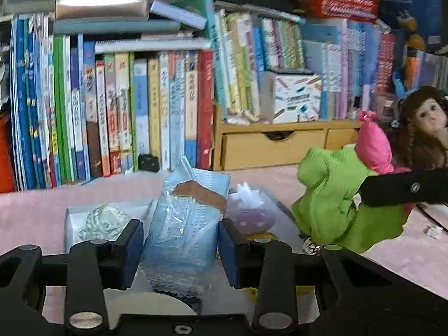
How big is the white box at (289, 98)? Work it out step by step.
Physical size ≈ 10.0 cm
Endpoints: (288, 123), (292, 73)
Size in the image = √((292 - 288)² + (123 - 73)²) = 50 px
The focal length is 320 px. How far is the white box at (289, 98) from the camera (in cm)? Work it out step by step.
Distance = focal length · physical size / size in the image = 320 · 10.0 / 50 = 64.0 cm
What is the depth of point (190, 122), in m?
0.608
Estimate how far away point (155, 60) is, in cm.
55.7
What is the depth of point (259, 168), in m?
0.625
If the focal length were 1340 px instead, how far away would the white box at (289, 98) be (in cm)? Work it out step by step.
Distance = focal length · physical size / size in the image = 1340 · 10.0 / 50 = 268.0 cm
